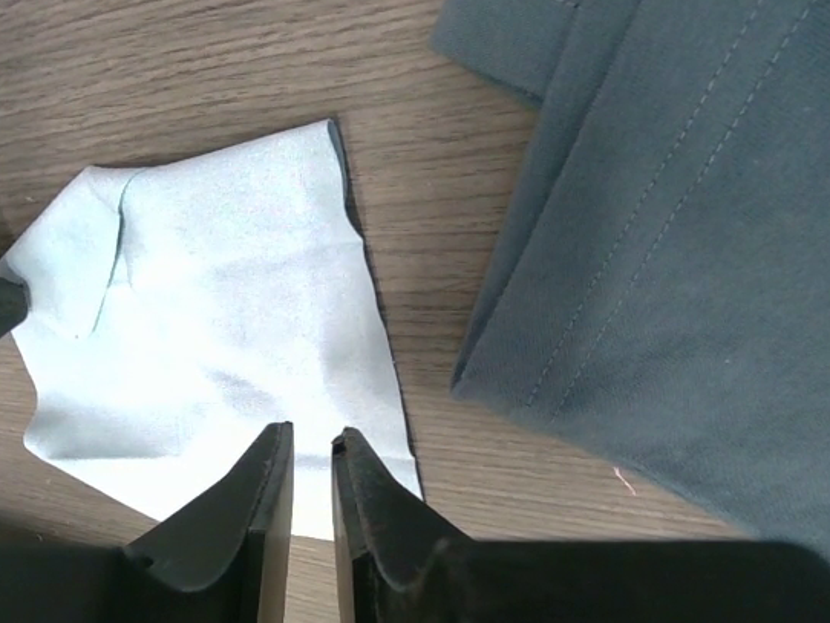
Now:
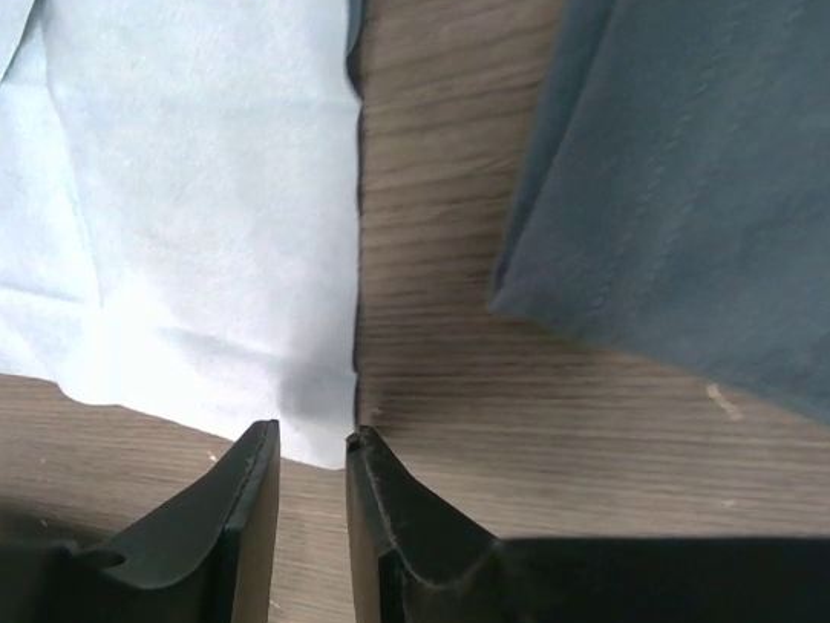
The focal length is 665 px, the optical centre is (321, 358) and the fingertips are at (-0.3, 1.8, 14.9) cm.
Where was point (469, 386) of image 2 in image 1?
[431, 451]
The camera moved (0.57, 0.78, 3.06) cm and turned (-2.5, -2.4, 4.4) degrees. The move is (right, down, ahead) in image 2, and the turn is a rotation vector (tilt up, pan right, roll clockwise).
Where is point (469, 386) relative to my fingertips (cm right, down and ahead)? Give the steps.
In image 1: (431, 451)
Lens distortion: small
Corrected for the turn = (431, 451) rotated by (2.5, 2.4, -4.4) degrees = (465, 412)
Parallax in y = 412 − 386 = 26 px
Pixels from centre = 412 − 358 = 54 px
Depth = (focal length × move down − pixels from centre × move ahead) ÷ parallax = (665 × 0.78 − 54 × 3.06) ÷ 26 = (518.7 − 165.24) ÷ 26 = 353.46 ÷ 26 = 13.6 cm
Right of the camera = (x − centre x) × depth ÷ focal length = (469 − 321) × 13.6 ÷ 665 = 3.0 cm
Down from the camera = (y − centre y) × depth ÷ focal length = (386 − 358) × 13.6 ÷ 665 = 0.6 cm
Offset = (right, down, depth) − fingertips = (3.0, 0.6, 13.6) − (-0.3, 1.8, 14.9) = (3.3, -1.2, -1.3) cm
Between the fingers? no
